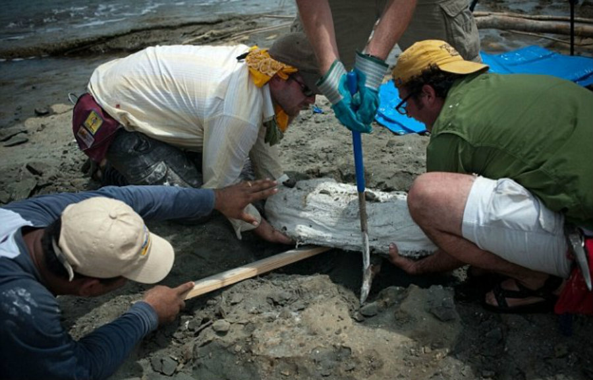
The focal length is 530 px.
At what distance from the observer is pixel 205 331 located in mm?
2486

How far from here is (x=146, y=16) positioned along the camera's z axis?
8984 millimetres

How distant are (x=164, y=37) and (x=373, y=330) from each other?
654 cm

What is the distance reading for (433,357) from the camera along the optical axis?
2203mm

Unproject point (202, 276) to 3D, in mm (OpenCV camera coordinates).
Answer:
(-515, 471, 2883)

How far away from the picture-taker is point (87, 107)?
2996mm

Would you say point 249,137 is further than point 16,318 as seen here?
Yes

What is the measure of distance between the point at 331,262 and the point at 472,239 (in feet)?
3.13

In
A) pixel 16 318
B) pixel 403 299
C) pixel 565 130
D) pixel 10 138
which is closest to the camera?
pixel 16 318

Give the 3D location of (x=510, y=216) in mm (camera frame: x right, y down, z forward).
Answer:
(856, 107, 2105)

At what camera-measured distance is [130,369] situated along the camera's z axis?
2312mm

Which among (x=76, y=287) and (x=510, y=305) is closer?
(x=76, y=287)

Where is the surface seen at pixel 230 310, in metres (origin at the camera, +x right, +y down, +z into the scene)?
(-0.33, 0.59, 2.60)

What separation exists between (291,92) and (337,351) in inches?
52.6

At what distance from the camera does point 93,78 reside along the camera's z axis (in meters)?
3.16

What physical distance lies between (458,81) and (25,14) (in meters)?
9.89

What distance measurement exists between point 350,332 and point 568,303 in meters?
0.91

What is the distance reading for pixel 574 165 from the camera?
198 centimetres

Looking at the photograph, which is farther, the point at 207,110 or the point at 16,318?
the point at 207,110

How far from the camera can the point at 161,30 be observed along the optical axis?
26.4 ft

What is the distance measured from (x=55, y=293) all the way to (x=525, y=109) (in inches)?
75.9

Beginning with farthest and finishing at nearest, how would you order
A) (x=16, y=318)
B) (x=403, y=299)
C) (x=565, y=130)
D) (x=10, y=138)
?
1. (x=10, y=138)
2. (x=403, y=299)
3. (x=565, y=130)
4. (x=16, y=318)

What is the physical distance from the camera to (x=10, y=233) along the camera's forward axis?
1794 millimetres
